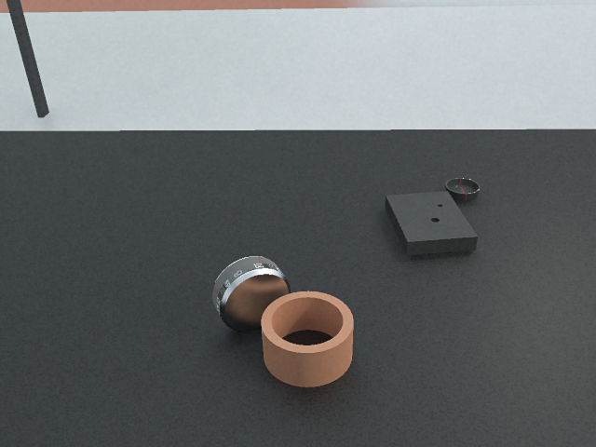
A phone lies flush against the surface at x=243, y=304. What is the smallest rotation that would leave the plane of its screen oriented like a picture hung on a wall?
About 0°
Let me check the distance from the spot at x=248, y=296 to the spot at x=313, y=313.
About 3.1 inches
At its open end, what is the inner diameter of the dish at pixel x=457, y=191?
About 1.9 inches
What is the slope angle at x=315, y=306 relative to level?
About 90°
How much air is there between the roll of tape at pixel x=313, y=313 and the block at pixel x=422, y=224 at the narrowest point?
About 7.1 inches
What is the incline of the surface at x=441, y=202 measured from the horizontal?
About 1°
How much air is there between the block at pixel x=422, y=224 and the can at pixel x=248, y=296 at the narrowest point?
About 7.7 inches
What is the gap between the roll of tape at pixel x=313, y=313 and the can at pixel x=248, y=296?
About 0.3 inches
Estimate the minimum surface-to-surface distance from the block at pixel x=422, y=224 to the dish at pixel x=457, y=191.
About 0.7 inches
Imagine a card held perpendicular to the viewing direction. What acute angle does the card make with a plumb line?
About 32°
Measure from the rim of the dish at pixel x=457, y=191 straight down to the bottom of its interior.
About 0.4 inches
